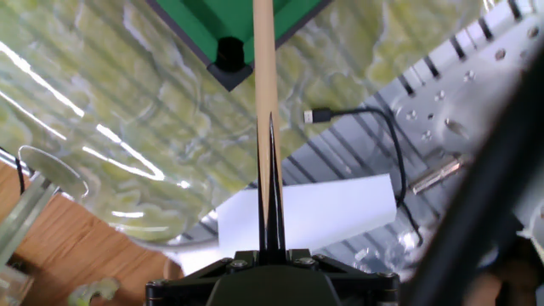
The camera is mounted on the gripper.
Query: Tell me which of the spot at pixel (104, 245) and the corner pocket at (229, 52) sits nearer to the lens.
Result: corner pocket at (229, 52)
Query: What's the range from the camera to the spot at pixel (93, 150)? [cm] Digits only.
Result: 57.4
Query: Range to the spot at pixel (387, 127)? [cm] Digits only.
Result: 57.9
Query: What's the distance to the spot at pixel (439, 168) from the camera position? [cm] Digits only.
Result: 56.1
